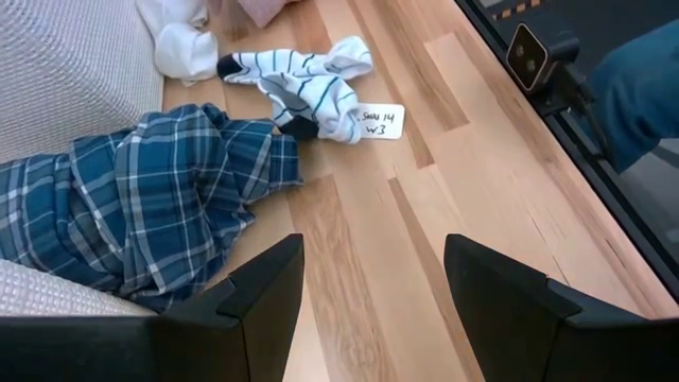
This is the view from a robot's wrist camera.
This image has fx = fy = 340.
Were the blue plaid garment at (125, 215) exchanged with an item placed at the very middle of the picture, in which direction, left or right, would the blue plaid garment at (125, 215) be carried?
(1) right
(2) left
1
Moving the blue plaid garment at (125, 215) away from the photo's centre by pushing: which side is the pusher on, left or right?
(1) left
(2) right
2
